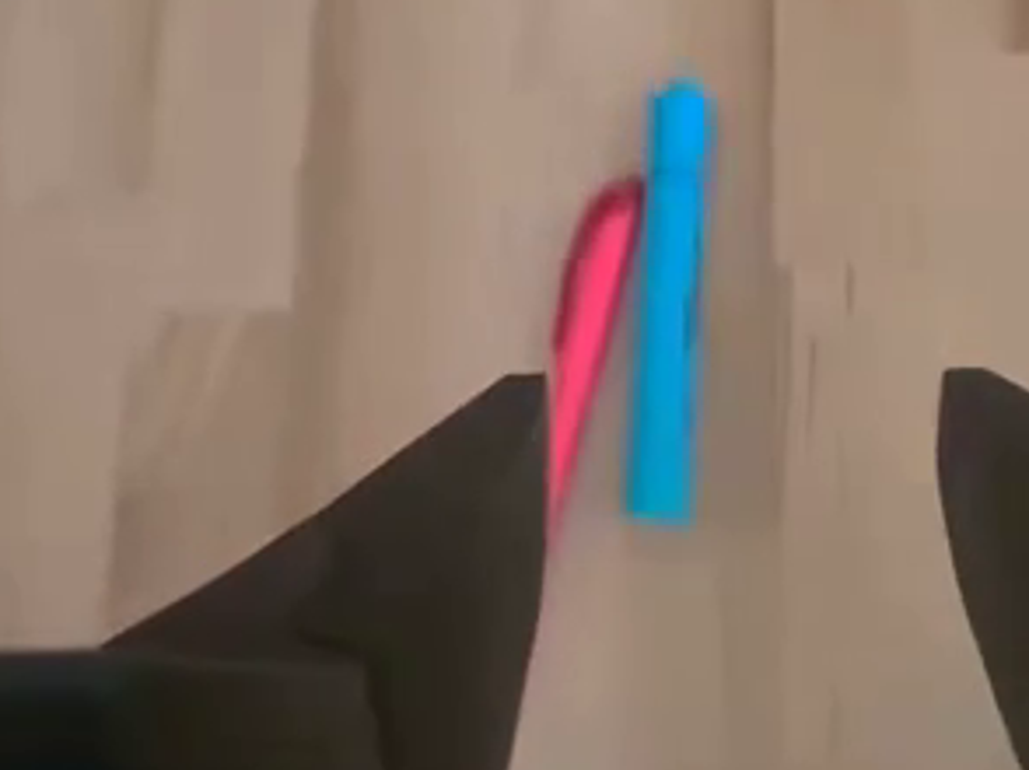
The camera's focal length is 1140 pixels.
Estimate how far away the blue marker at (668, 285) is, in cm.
31.8
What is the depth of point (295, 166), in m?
0.336
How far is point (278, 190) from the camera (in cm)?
33.5
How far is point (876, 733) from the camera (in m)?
0.300
